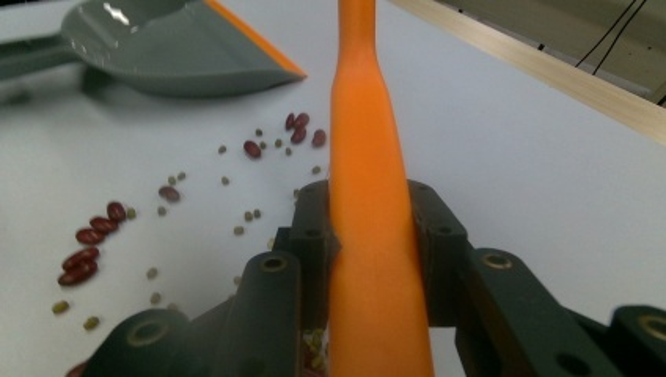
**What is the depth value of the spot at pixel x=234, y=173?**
About 217 millimeters

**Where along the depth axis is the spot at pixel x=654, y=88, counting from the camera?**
About 1062 millimeters

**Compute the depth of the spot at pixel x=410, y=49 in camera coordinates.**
About 331 millimeters

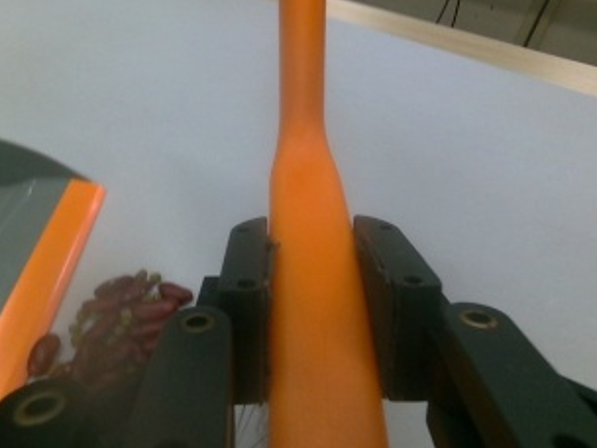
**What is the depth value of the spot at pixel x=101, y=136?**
About 241 millimeters

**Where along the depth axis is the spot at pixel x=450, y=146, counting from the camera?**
About 256 millimeters

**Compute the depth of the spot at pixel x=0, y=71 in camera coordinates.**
About 283 millimeters

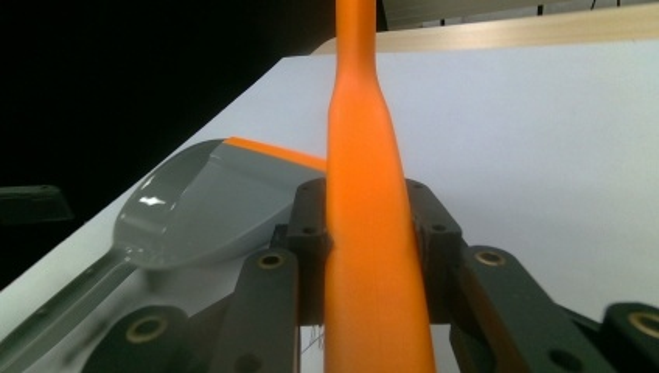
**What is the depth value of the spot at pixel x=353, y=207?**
About 83 millimeters

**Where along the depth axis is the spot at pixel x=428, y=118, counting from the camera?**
About 265 millimeters

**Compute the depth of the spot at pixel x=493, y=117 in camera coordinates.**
About 238 millimeters

